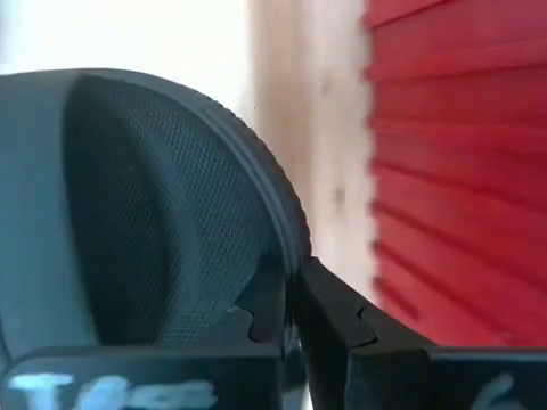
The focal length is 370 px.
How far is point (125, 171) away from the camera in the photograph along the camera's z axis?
110mm

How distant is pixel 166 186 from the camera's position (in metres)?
0.109

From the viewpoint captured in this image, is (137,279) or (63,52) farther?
(63,52)

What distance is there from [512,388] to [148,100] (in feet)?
0.344

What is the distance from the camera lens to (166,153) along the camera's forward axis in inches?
4.25

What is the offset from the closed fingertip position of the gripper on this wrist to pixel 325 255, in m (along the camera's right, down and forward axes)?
(0.033, 0.019, 0.168)

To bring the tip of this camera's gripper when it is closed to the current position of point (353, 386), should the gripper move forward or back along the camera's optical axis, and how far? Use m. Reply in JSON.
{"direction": "back", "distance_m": 0.051}

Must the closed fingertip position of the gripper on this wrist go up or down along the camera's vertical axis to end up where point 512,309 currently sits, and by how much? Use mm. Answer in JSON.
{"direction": "down", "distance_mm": 27}

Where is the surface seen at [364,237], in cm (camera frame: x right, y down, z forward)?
(6.8, 2.5, 28.3)

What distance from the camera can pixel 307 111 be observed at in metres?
0.247

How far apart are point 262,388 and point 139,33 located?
21.4 cm

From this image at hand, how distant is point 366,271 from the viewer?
292mm

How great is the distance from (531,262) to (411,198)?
77 mm

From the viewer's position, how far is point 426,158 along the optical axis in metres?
0.202

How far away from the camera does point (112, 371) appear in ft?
0.114

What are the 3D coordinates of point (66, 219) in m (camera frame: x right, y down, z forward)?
(-0.056, 0.004, 0.096)

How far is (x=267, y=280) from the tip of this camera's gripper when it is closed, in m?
0.024

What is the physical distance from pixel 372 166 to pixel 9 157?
0.727 ft

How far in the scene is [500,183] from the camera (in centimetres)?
15.8

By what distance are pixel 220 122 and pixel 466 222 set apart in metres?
0.136

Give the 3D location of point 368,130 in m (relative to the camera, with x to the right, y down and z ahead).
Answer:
(0.067, -0.053, 0.265)

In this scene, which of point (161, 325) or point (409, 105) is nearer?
point (161, 325)

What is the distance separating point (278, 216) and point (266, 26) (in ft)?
0.552

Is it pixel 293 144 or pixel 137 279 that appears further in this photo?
pixel 293 144

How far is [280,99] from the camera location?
0.239m

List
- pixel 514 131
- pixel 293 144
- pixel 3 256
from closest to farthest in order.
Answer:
pixel 3 256
pixel 514 131
pixel 293 144

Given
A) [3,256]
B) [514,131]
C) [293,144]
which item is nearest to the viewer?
[3,256]
